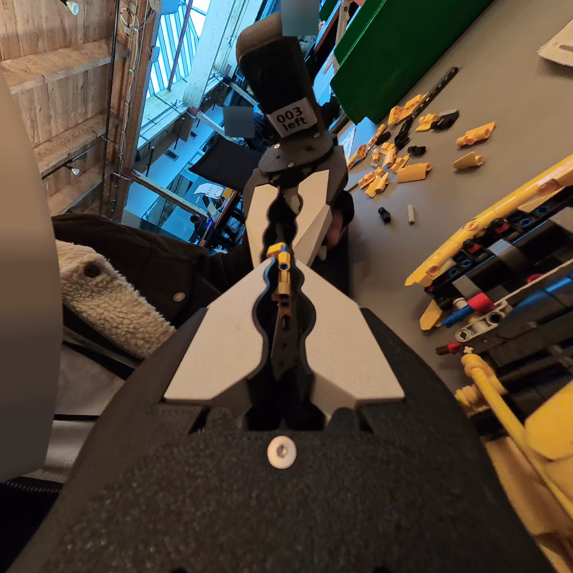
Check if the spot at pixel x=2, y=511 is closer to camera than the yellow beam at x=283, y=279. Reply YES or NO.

NO.

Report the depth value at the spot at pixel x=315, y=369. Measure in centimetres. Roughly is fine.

7 centimetres from the camera.

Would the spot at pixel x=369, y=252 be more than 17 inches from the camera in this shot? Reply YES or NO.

NO.

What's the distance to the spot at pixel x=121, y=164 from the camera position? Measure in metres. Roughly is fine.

4.92 metres or so.

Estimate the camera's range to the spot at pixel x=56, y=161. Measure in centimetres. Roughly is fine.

About 358 centimetres from the camera.

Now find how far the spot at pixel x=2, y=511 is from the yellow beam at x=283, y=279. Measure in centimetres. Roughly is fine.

approx 26 centimetres

